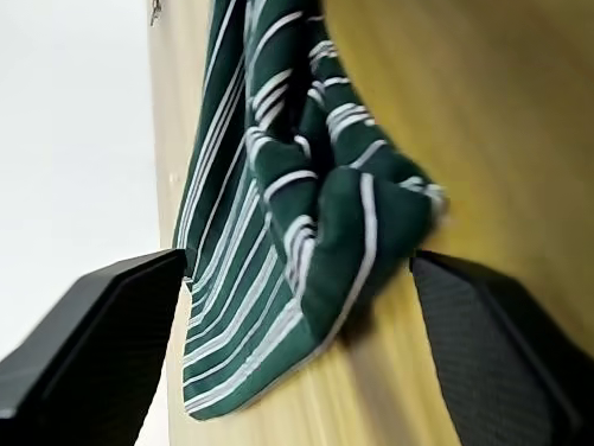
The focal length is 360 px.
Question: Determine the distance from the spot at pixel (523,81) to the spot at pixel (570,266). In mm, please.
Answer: approx 40 mm

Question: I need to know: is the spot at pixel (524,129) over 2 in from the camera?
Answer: yes

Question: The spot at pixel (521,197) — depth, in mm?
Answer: Somewhere near 80 mm.

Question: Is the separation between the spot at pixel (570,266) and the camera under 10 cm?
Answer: yes

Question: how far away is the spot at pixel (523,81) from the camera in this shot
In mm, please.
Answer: Somewhere near 80 mm.

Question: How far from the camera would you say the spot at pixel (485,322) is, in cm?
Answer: The camera is 6.3 cm from the spot at pixel (485,322).

